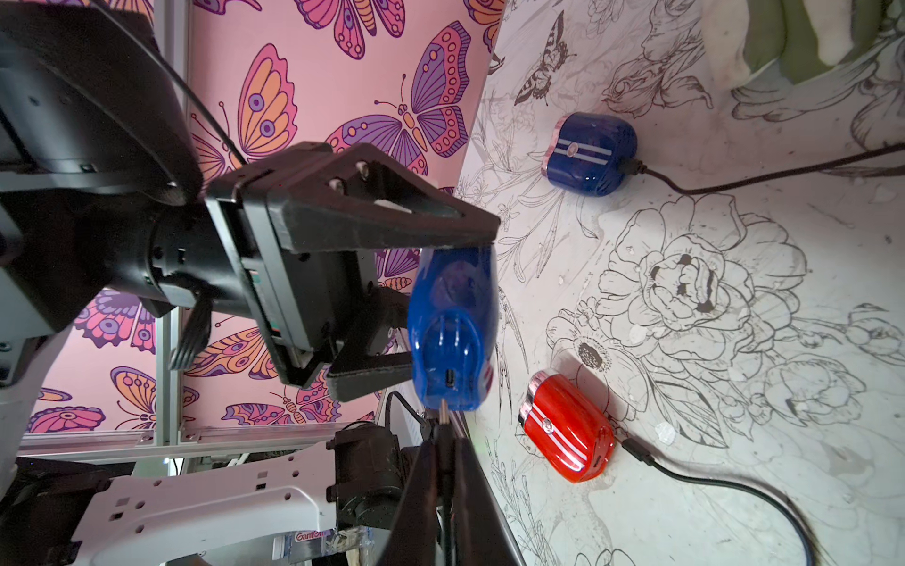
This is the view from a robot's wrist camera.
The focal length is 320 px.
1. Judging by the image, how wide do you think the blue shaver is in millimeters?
30
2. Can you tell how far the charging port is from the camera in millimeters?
107
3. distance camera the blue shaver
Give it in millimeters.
102
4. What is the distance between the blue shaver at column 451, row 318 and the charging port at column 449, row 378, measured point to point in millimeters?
20
